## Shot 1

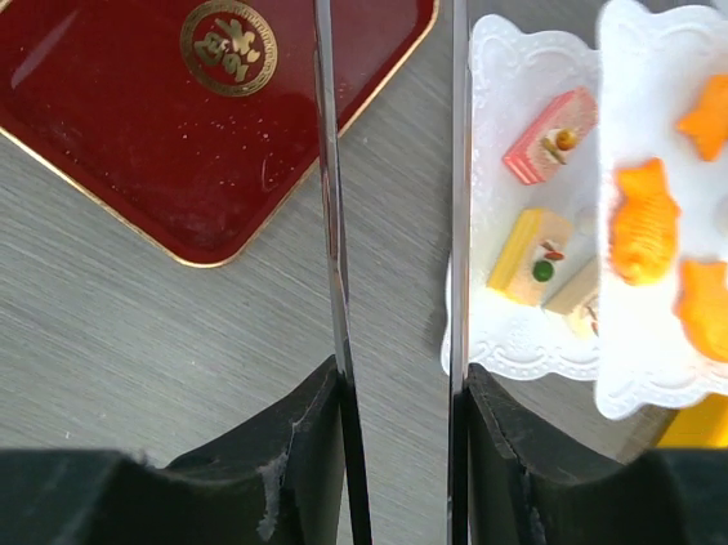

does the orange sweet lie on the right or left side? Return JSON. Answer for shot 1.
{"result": "right"}
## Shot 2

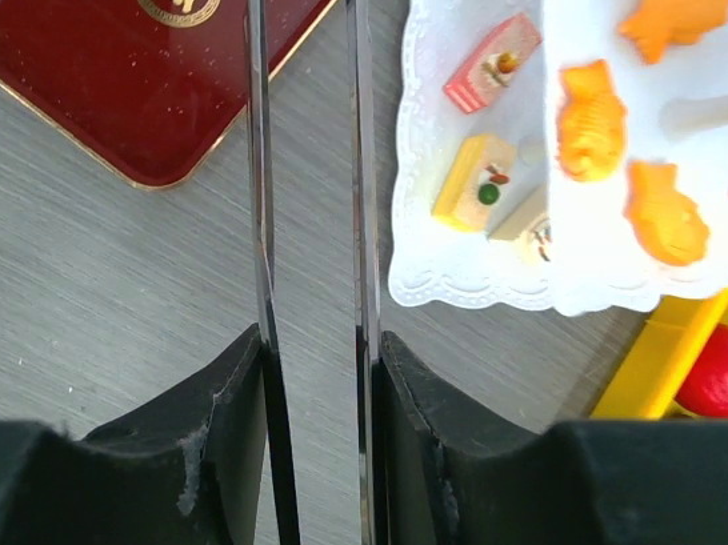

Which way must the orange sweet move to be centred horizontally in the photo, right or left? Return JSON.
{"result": "left"}
